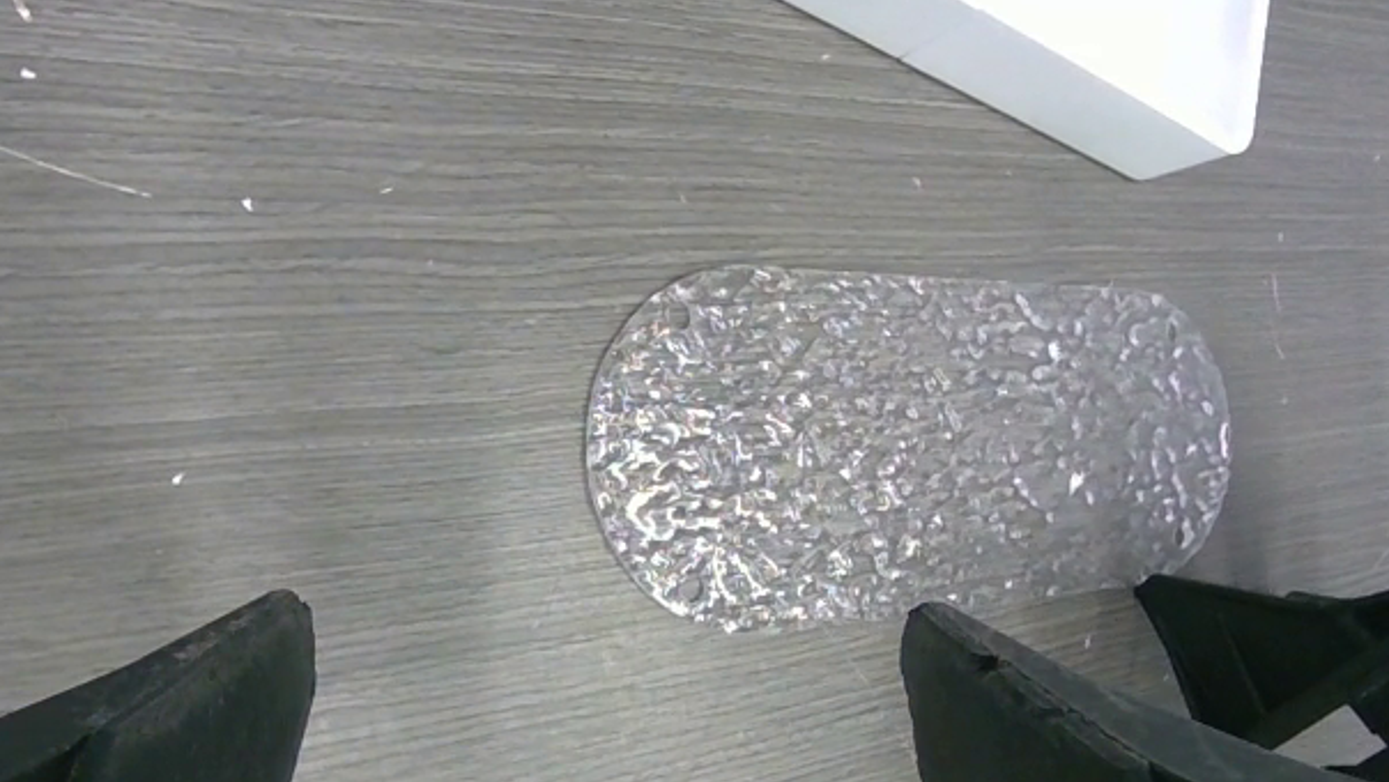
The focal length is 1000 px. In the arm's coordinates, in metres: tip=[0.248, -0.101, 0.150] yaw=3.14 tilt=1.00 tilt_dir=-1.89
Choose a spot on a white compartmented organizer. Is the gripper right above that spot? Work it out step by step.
White compartmented organizer: at (1104, 74)
Going straight down, the gripper lands at: (397, 582)
Error right in the image ≈ 0.225 m
Error up in the image ≈ 0.167 m
Image right, in the arm's axes = (cos(yaw), sin(yaw)) = (cos(3.14), sin(3.14)) = (-1.000, 0.002)
Image up, in the arm's axes = (-sin(yaw), cos(yaw)) = (-0.002, -1.000)
Move = error right * image right + error up * image up = 0.225 * (-1.000, 0.002) + 0.167 * (-0.002, -1.000) = (-0.225, -0.167) m
New position = tip + move = (0.248, -0.101) + (-0.225, -0.167) = (0.023, -0.268) m
Length of the move = sqrt((-0.225)^2 + (-0.167)^2) = 0.280 m
Lined up (within 0.02 m)? 0.280 >= 0.02, so no
